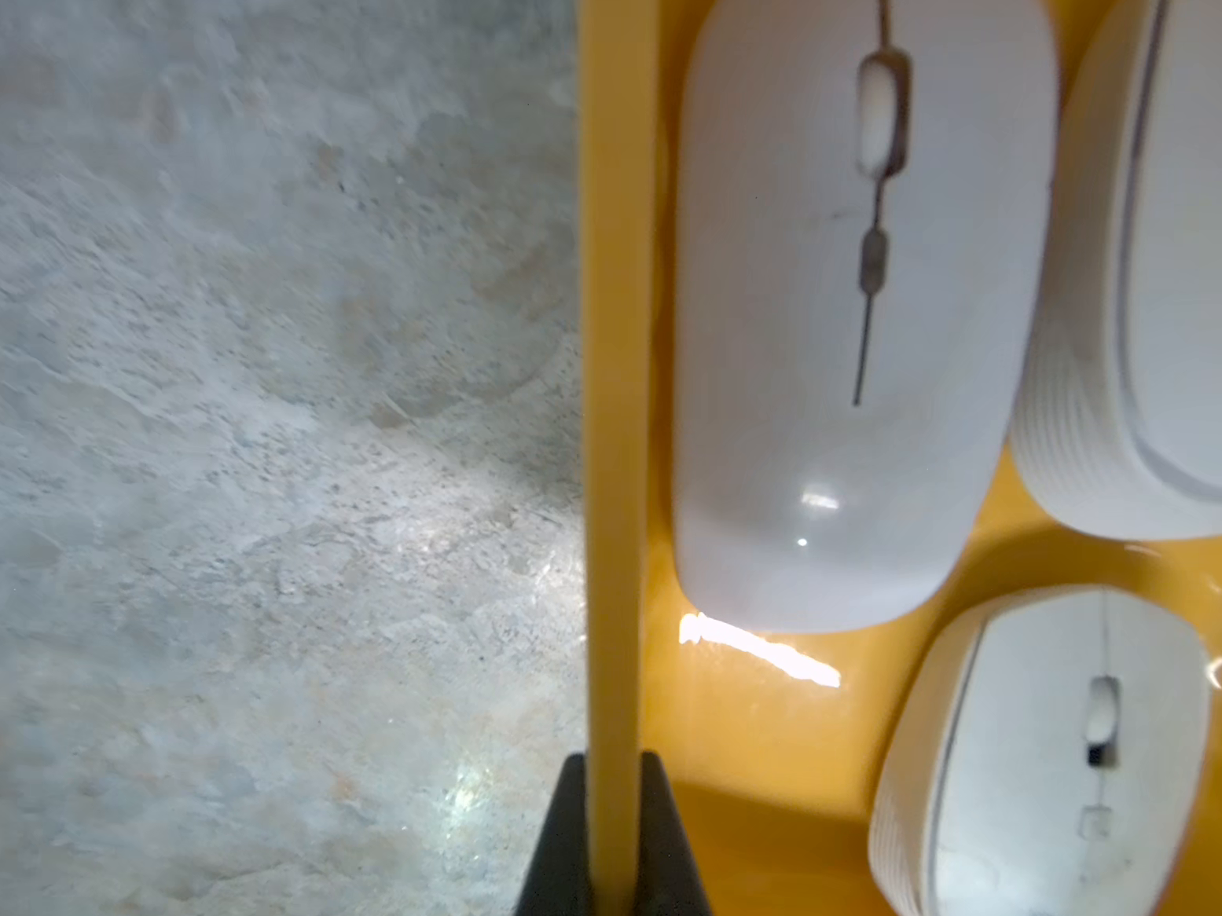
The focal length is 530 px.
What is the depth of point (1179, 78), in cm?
7.8
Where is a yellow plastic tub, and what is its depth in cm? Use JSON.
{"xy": [765, 733], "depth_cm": 14.3}
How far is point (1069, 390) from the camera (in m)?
0.094
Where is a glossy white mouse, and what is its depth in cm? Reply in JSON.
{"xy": [869, 124], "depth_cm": 8.1}
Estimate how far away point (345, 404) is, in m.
0.123
